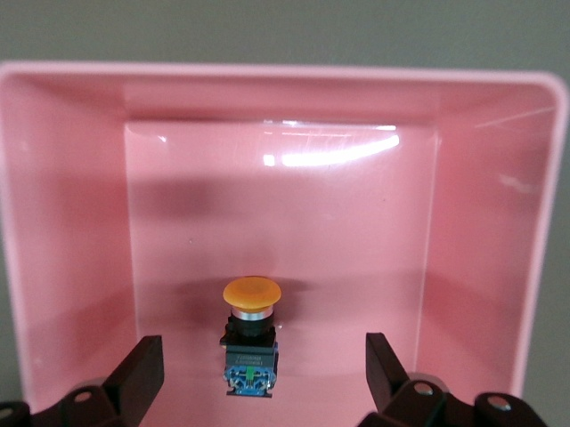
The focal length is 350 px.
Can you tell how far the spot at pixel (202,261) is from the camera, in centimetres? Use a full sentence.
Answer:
The estimated depth of the spot at pixel (202,261) from the camera is 25.1 centimeters.
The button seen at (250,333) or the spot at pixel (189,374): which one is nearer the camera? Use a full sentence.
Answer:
Of the button seen at (250,333) and the spot at pixel (189,374), the camera is closer to the button seen at (250,333).
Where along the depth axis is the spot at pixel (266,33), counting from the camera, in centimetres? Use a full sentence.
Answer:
The estimated depth of the spot at pixel (266,33) from the camera is 22.4 centimeters.
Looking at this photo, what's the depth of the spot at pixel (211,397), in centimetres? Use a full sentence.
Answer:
The camera is separated from the spot at pixel (211,397) by 27.1 centimeters.
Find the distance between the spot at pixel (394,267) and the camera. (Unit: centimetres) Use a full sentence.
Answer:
Looking through the camera, the spot at pixel (394,267) is about 24.9 centimeters away.
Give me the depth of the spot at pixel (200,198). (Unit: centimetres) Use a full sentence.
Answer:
The estimated depth of the spot at pixel (200,198) from the camera is 24.2 centimeters.
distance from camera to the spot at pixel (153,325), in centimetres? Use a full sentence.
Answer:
Seen from the camera, the spot at pixel (153,325) lies at a depth of 26.1 centimeters.
